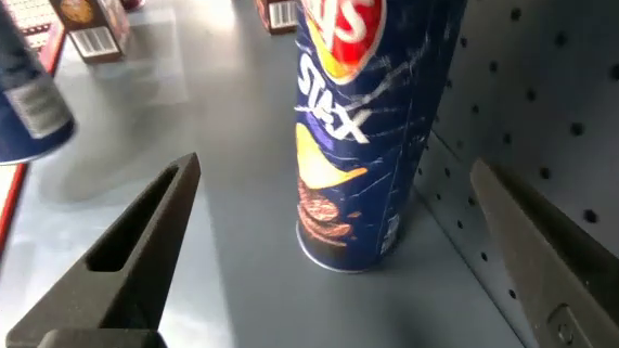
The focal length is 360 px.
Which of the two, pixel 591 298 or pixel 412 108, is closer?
pixel 591 298

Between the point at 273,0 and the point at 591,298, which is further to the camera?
the point at 273,0

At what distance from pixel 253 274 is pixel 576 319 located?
185mm

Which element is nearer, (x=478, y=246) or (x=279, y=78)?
(x=478, y=246)

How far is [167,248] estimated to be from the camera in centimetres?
9.4

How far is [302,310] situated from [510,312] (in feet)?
0.389

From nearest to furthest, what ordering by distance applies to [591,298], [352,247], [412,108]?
[591,298] < [412,108] < [352,247]

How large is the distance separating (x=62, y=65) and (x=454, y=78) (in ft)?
1.396

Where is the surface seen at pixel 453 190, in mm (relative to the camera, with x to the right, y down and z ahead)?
(91, 10, 224)

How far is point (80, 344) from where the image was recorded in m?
0.059

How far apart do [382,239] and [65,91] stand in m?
0.367

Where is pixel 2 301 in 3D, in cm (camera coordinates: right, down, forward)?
(-19.4, 8.1, 22.3)

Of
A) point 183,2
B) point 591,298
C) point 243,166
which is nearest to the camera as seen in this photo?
point 591,298

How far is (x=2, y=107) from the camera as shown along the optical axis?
0.665 feet

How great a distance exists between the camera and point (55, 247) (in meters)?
0.249

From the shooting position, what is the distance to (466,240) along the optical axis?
8.76 inches

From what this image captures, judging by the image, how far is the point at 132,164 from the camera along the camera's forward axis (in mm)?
301

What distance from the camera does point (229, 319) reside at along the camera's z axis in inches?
8.31

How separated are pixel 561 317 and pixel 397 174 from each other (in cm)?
8.9

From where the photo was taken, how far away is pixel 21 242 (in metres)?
0.253

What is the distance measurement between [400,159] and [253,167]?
0.164m

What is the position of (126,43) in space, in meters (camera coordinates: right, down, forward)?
(-0.219, -0.155, 0.423)

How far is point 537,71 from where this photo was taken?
14.6 centimetres
